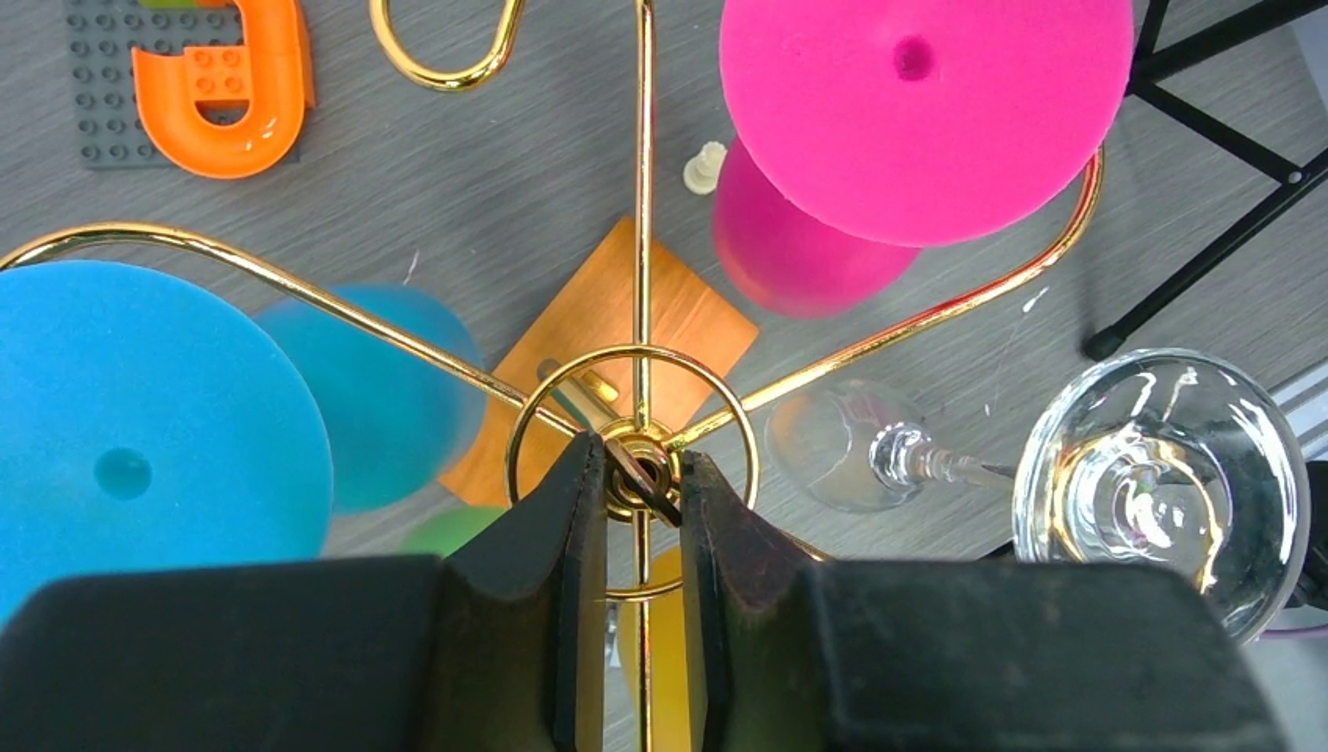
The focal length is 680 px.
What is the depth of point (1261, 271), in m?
0.523
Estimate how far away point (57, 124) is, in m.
0.425
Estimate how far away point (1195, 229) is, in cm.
51.6
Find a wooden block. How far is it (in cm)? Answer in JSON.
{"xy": [583, 321], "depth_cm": 44.6}
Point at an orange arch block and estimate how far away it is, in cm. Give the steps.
Pixel: (256, 74)
Endpoints: (137, 104), (312, 77)
Span in the image = sqrt((312 - 137)**2 + (104 - 77)**2) = 177 px
Physical span ~ 10.2 cm
Distance from the camera = focal length * physical span / span in the image = 680 * 10.2 / 177 = 39.2 cm
